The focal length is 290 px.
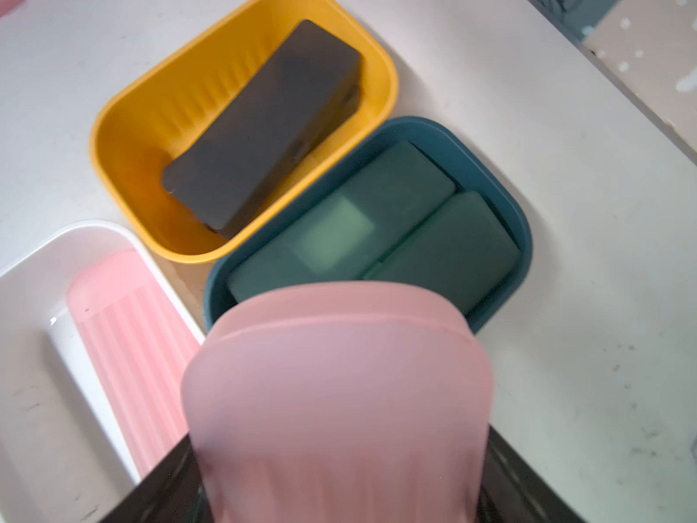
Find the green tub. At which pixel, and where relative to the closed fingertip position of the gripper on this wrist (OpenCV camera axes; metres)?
[218,293], offset (-0.096, -0.027, 0.123)

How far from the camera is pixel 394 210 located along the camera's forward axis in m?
0.247

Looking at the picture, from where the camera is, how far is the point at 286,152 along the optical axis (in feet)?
0.800

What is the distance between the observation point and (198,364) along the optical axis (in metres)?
0.069

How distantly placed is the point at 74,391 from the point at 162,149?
0.223 meters

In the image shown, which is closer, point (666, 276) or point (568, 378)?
point (568, 378)

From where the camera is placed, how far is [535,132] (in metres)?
0.330

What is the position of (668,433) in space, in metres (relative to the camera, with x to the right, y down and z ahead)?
(0.297, 0.149, 0.283)

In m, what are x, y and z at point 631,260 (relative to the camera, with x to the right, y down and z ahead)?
(0.290, -0.001, 0.310)

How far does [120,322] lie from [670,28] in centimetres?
62.2

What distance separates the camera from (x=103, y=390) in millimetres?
253

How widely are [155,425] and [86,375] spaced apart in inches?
3.31

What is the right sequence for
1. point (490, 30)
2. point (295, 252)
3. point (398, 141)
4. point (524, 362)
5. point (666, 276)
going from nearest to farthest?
point (295, 252)
point (398, 141)
point (524, 362)
point (666, 276)
point (490, 30)

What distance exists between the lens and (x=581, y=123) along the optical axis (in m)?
0.335

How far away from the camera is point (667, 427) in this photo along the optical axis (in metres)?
0.283

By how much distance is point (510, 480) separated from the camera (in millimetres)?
70

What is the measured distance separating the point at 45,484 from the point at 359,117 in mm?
385

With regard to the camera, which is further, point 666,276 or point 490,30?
point 490,30
